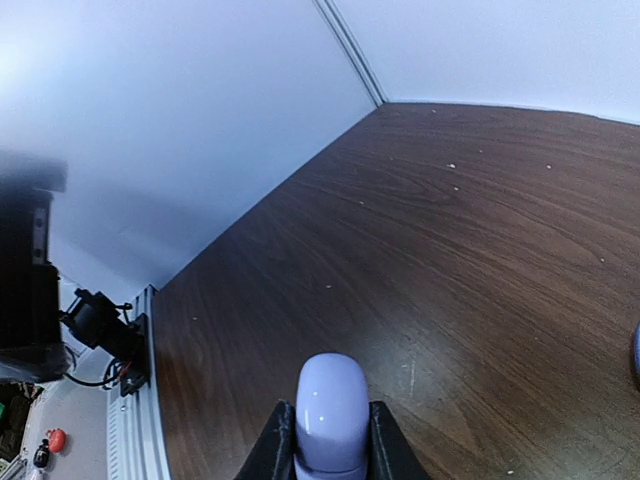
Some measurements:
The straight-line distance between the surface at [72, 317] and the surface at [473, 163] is 0.635 meters.
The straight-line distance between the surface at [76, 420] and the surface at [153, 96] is 0.659 meters.
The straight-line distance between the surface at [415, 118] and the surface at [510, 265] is 0.421 meters.
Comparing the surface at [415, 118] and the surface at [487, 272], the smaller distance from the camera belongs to the surface at [487, 272].
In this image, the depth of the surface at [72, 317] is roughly 0.418 meters.
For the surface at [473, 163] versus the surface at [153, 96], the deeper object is the surface at [153, 96].
